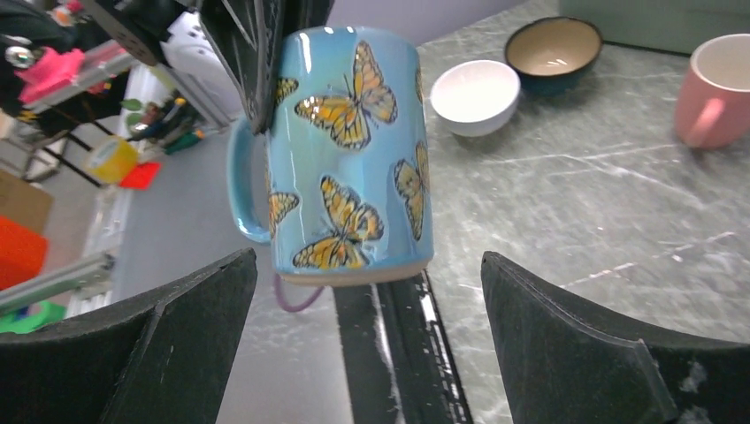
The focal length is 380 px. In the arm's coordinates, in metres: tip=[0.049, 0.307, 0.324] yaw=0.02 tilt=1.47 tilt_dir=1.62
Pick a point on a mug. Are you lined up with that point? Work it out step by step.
Mug: pixel (348, 234)
Going straight down, the gripper lands at: (476, 389)
Error right in the picture: about -0.011 m
Error up in the picture: about 0.015 m
Picture right, in the arm's axes = (cos(yaw), sin(yaw)) = (cos(0.02), sin(0.02)) = (1.000, 0.020)
Picture up, in the arm's axes = (-sin(yaw), cos(yaw)) = (-0.020, 1.000)
Move = error right * picture right + error up * picture up = -0.011 * (1.000, 0.020) + 0.015 * (-0.020, 1.000) = (-0.011, 0.015) m
Target = tip + move = (0.049, 0.307) + (-0.011, 0.015) = (0.038, 0.322) m
Distance to move = sqrt((-0.011)^2 + 0.015^2) = 0.019 m
Lined up (within 0.02 m)? 0.019 < 0.02, so yes
